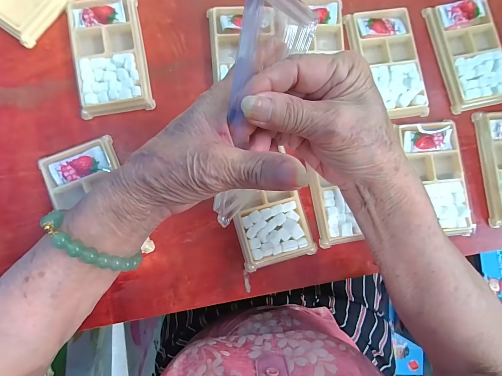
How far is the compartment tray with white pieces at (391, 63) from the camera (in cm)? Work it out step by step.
Edge pixels: (374, 10), (399, 118)
Physical size ≈ 13.3 cm
Size in the image = √((399 − 374)² + (118 − 10)²) = 111 px
Focal length ≈ 280 px
Depth = focal length × physical size / size in the image = 280 × 13.3 / 111 = 33.5 cm
